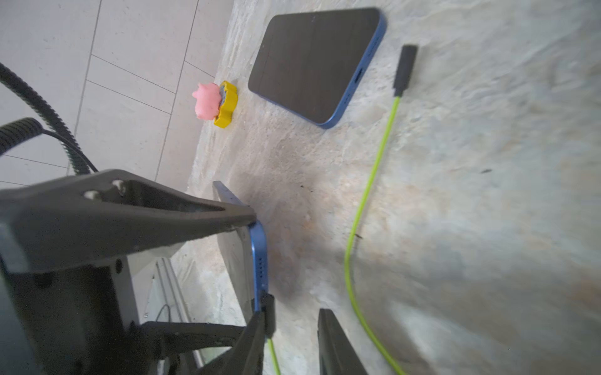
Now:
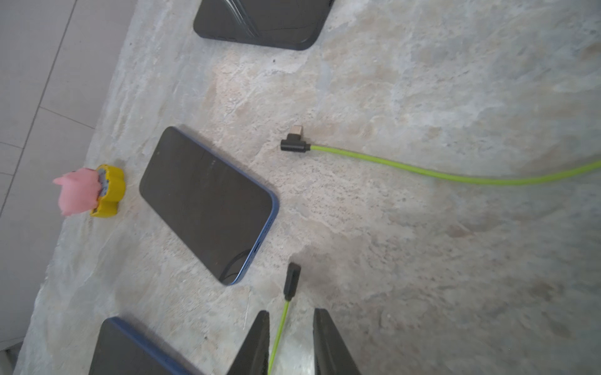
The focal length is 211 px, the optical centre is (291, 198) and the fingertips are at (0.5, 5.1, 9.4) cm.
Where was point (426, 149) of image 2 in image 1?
out of view
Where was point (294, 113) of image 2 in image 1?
out of view
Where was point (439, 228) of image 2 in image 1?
out of view
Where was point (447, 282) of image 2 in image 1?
out of view
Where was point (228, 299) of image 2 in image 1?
[325, 145]
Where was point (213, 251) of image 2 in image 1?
[311, 100]
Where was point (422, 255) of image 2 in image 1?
out of view
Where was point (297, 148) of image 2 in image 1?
out of view
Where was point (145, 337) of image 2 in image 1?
[250, 203]
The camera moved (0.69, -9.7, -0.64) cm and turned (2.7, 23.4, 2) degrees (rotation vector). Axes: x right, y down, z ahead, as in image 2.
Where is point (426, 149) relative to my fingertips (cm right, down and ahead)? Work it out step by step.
Match in image 1: out of view, so can't triangulate
Estimated depth ≈ 11.6 cm
Right of the camera ≈ 7.5 cm
Down from the camera ≈ -2.5 cm
From the fingertips = (right, down, depth) − fingertips = (7.5, -2.5, 11.6) − (0.5, 5.1, 9.4) = (7.0, -7.6, 2.2) cm
Would the fingertips close on that exact spot? no
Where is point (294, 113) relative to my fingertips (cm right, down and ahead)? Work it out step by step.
Match in image 1: out of view, so can't triangulate
Estimated depth ≈ 15.9 cm
Right of the camera ≈ 0.2 cm
Down from the camera ≈ -6.0 cm
From the fingertips = (right, down, depth) − fingertips = (0.2, -6.0, 15.9) − (0.5, 5.1, 9.4) = (-0.3, -11.1, 6.5) cm
Would the fingertips close on that exact spot? no
